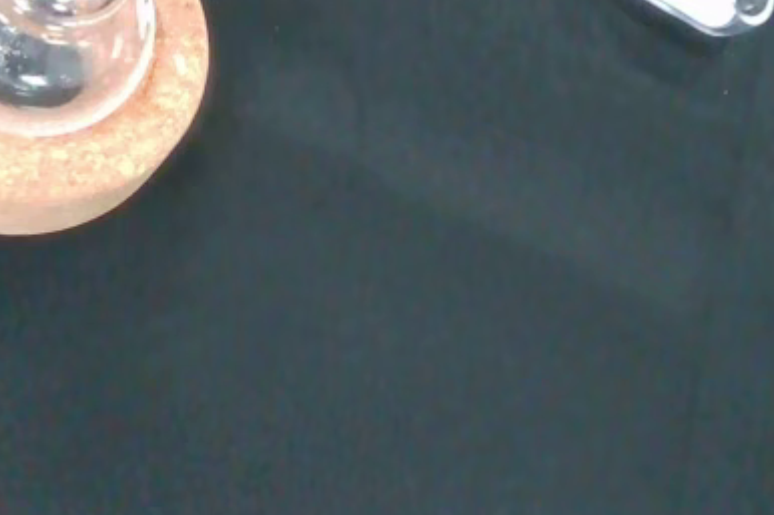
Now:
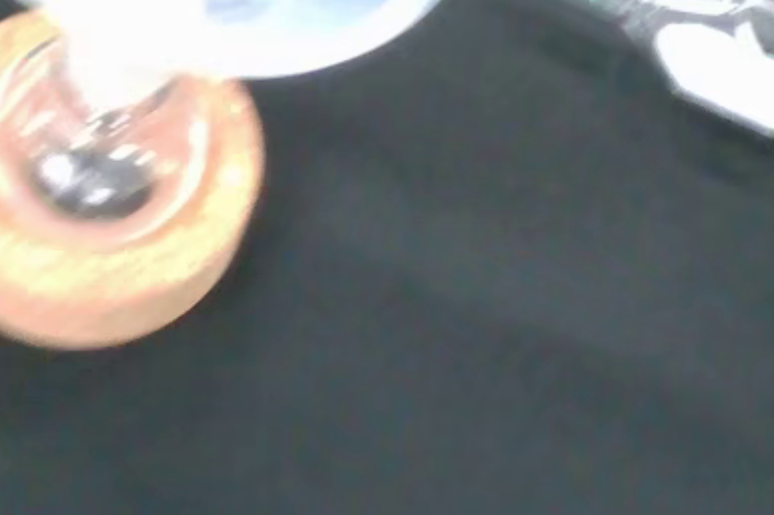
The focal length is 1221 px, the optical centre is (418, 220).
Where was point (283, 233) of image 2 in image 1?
[224, 119]
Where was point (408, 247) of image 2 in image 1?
[351, 138]
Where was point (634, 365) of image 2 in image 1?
[567, 263]
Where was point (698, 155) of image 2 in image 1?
[635, 50]
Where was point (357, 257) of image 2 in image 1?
[300, 147]
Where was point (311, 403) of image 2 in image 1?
[253, 299]
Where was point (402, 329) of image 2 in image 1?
[344, 224]
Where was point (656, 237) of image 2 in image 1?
[592, 134]
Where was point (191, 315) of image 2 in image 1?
[128, 205]
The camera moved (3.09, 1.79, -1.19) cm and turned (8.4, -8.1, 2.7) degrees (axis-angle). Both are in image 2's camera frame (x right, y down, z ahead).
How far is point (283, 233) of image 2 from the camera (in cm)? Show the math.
Match in image 1: (224, 119)
Lens distortion: small
With the camera's turn undone = (224, 119) rotated by (-8.4, 8.1, -2.7) degrees = (398, 304)
Parallax in x = 398 - 283 = 115 px
Pixels from centre = 398 - 418 = -20 px
Depth = (focal length * move right - pixels from centre * move ahead) / parallax = (1221 * 3.09 - (-20) * (-1.19)) / 115 = (3772.89 - 23.8) / 115 = 3749.09 / 115 = 32.6 cm
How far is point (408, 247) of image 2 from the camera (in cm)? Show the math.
Match in image 1: (351, 138)
Lens distortion: small
With the camera's turn undone = (351, 138) rotated by (-8.4, 8.1, -2.7) degrees = (525, 317)
Parallax in x = 525 - 408 = 117 px
Pixels from centre = 525 - 418 = 107 px
Depth = (focal length * move right - pixels from centre * move ahead) / parallax = (1221 * 3.09 - 107 * (-1.19)) / 117 = (3772.89 - (-127.33)) / 117 = 3900.22 / 117 = 33.3 cm
